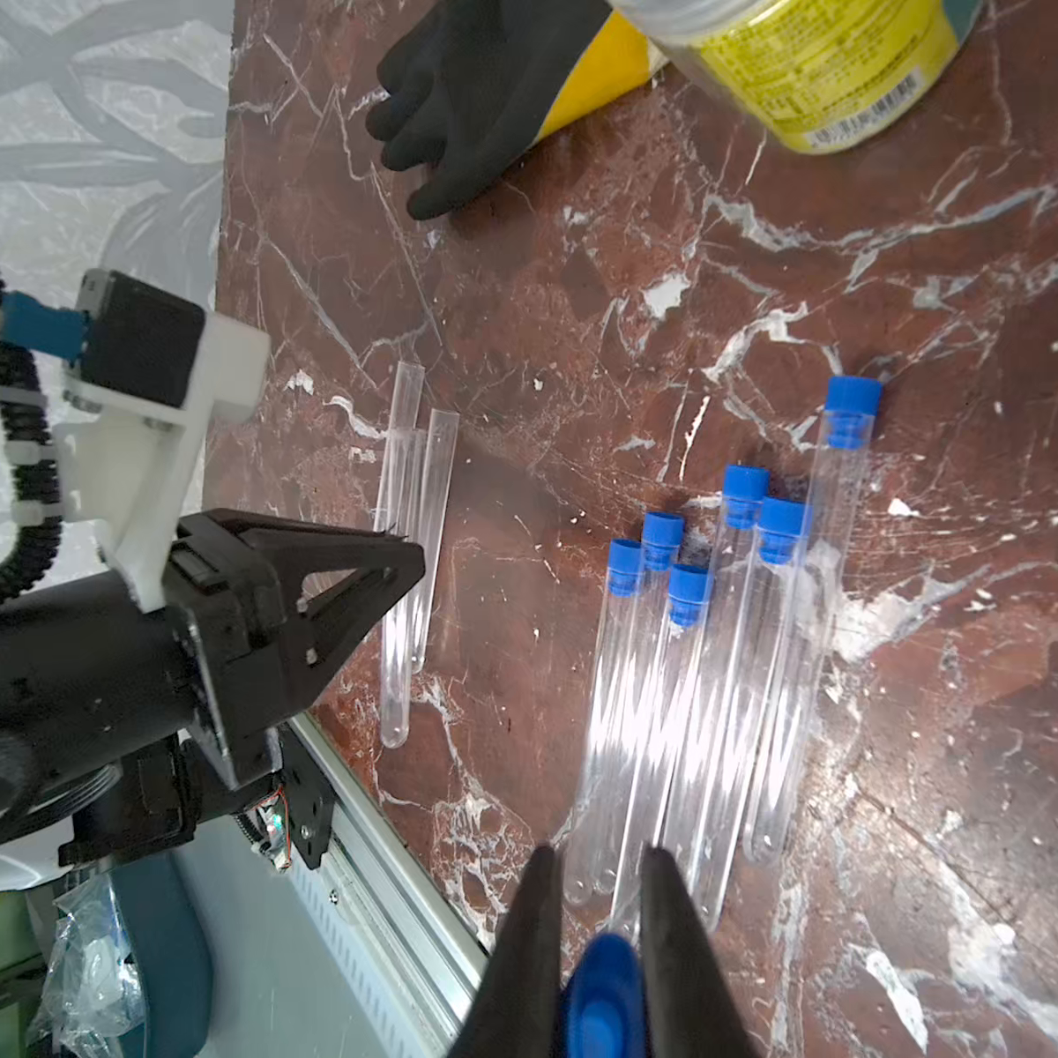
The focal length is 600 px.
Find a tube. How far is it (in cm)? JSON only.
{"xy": [854, 394], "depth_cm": 18.0}
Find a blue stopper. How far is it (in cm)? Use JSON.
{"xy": [625, 553], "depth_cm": 24.2}
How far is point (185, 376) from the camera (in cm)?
18.1
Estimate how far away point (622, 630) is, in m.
0.258
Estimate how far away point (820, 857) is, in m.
0.207
